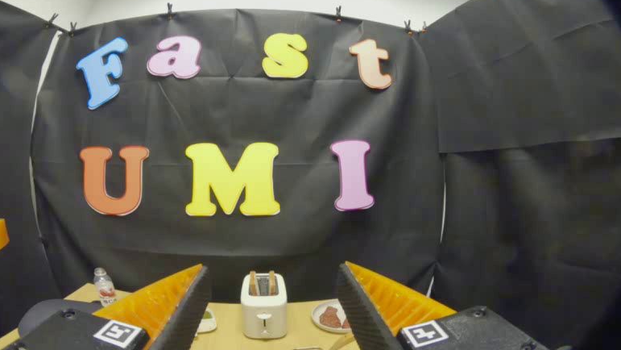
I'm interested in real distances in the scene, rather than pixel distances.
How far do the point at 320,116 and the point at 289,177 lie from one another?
31.9 cm

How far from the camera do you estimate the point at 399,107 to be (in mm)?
1146

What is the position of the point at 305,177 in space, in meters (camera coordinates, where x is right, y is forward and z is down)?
(-0.018, 1.012, 0.013)

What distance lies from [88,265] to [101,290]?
14.03 inches

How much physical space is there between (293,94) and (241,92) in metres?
0.220

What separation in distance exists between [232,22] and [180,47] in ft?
0.971

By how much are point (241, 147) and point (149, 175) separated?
1.249 ft

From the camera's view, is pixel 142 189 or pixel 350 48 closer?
pixel 142 189

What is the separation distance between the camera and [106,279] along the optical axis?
53.7cm

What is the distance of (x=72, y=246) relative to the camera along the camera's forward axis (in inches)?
27.35

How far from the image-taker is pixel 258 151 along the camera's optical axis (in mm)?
989

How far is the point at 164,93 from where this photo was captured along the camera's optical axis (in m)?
0.882

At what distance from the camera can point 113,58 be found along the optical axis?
30.68 inches

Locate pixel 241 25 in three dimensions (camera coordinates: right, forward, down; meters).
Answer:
(-0.300, 1.008, -0.807)

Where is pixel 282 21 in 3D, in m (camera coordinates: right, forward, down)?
(-0.109, 1.078, -0.866)

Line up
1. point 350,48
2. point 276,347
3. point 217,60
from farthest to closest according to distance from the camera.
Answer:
point 350,48 > point 217,60 > point 276,347

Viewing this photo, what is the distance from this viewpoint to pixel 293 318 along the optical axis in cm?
72.8

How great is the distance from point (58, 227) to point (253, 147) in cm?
95.6

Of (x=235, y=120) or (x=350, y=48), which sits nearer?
(x=235, y=120)

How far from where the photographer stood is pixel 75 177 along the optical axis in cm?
72.0

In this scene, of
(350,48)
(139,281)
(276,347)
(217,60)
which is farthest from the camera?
(350,48)

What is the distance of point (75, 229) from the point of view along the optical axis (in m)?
0.698

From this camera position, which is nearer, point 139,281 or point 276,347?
point 276,347
